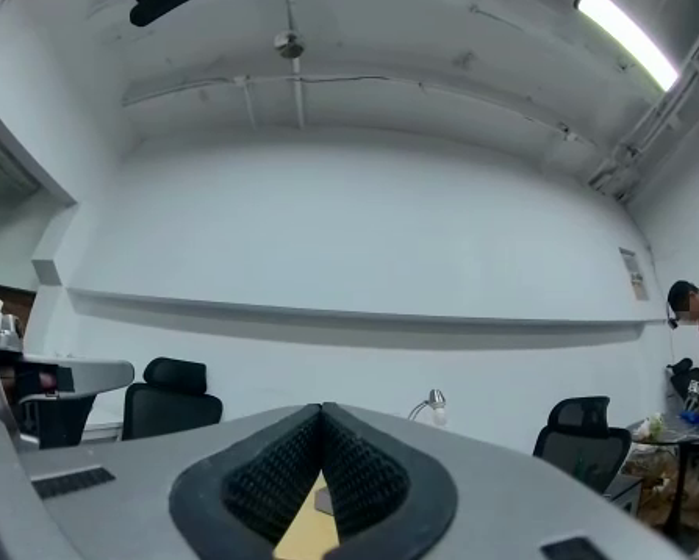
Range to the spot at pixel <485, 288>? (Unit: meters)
1.35
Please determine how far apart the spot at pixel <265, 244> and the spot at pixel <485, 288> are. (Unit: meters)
1.34
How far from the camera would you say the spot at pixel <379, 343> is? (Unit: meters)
1.31
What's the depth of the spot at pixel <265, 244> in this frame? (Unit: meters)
1.31
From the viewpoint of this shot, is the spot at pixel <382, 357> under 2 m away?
yep
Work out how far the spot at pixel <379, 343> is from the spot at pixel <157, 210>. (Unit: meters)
1.78
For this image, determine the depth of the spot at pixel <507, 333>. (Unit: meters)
1.41
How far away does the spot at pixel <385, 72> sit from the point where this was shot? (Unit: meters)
1.48
